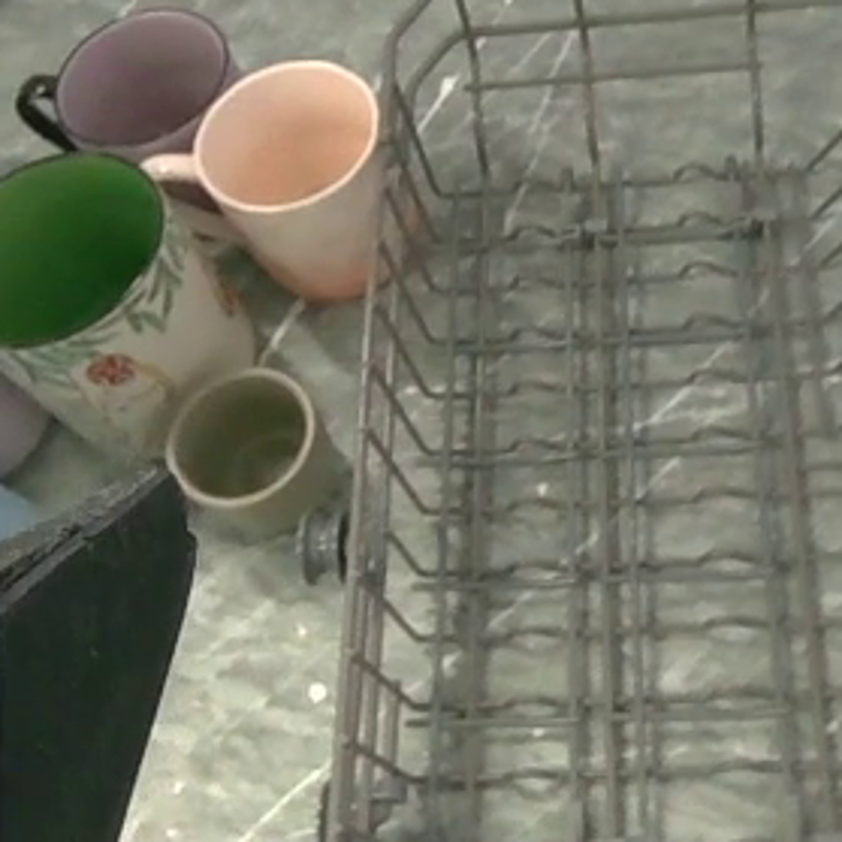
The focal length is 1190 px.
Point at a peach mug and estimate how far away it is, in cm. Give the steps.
Pixel: (297, 152)
Edge pixels: (241, 236), (379, 120)
Size in the image = √((379 - 241)² + (236 - 120)²) = 180 px
Real size ≈ 8.5 cm
Distance = focal length · real size / size in the image = 1190 · 8.5 / 180 = 56.2 cm
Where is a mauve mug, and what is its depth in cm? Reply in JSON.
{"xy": [140, 82], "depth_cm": 61.9}
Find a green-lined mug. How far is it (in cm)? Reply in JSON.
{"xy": [46, 251], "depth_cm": 55.2}
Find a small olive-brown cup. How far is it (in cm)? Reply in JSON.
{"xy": [239, 448], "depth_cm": 54.8}
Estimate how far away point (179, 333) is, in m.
0.522
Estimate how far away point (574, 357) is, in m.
0.569
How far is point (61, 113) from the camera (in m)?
0.575
